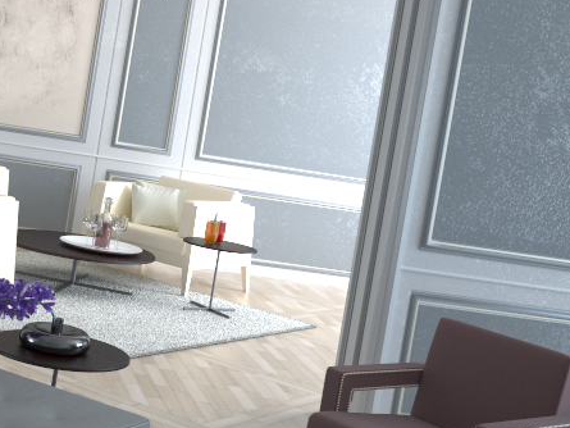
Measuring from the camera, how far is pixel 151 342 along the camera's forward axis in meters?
5.27

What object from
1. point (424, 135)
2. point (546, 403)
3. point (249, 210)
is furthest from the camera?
point (249, 210)

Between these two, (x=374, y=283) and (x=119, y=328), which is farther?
(x=119, y=328)

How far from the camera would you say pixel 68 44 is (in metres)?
7.42

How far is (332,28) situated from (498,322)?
12.7 feet

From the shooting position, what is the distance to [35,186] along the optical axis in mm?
7486

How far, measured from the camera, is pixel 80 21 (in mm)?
7420

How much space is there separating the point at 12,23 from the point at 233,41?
151cm

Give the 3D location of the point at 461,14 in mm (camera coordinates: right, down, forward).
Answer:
(647, -735, 4236)

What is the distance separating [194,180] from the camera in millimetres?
7769

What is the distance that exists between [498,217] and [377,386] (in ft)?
3.98

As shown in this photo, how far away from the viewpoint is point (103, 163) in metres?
7.59

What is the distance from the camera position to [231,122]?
7.79 meters

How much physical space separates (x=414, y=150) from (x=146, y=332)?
1837mm

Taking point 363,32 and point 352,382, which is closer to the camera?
point 352,382

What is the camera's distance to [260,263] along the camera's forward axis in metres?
7.96

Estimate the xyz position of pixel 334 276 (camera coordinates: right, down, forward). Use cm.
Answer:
(34, 43, 813)

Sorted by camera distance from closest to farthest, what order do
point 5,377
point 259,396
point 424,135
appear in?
point 5,377
point 424,135
point 259,396

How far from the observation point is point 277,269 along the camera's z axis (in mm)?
8013

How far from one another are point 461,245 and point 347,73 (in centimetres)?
378

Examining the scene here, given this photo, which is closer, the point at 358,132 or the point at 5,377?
the point at 5,377

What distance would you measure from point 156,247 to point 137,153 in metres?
1.15

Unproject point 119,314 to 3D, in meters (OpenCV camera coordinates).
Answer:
(-0.84, 0.51, 5.78)
